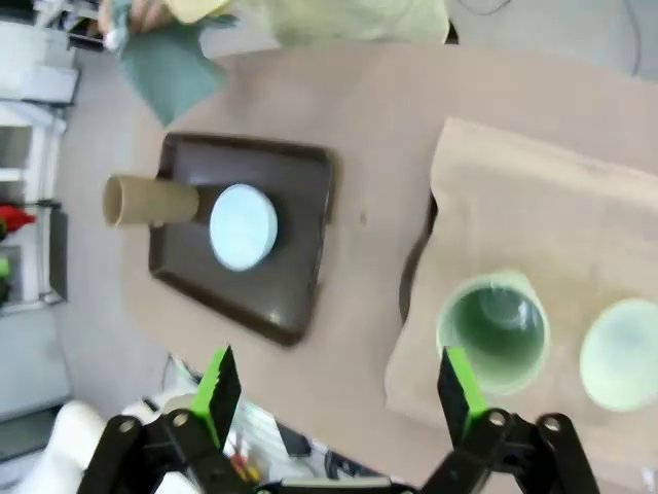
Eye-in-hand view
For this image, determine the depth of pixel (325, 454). roughly 28.4 inches
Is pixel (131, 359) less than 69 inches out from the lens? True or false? false
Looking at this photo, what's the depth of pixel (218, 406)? roughly 4.5 inches
